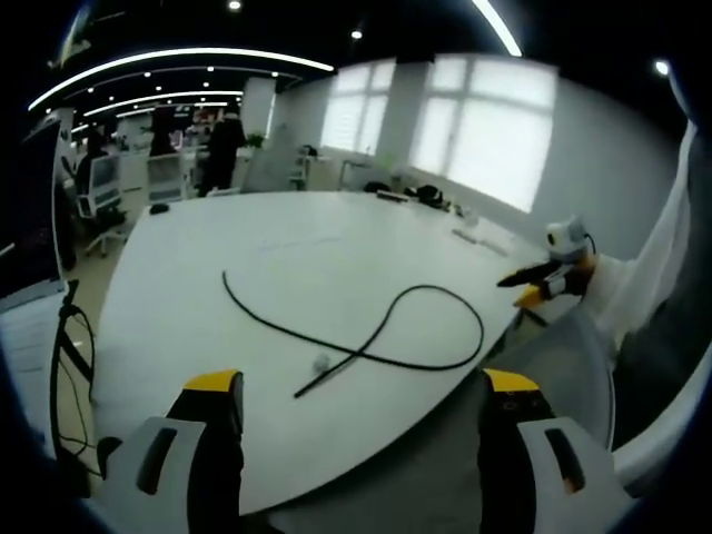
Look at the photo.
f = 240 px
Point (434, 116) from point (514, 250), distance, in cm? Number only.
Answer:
208.0
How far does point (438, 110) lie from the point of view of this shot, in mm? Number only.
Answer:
2263
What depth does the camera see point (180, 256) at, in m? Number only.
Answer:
0.499
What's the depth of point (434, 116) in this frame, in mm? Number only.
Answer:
2327
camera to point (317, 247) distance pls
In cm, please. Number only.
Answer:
70.0
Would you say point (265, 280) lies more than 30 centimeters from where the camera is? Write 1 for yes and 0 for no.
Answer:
1
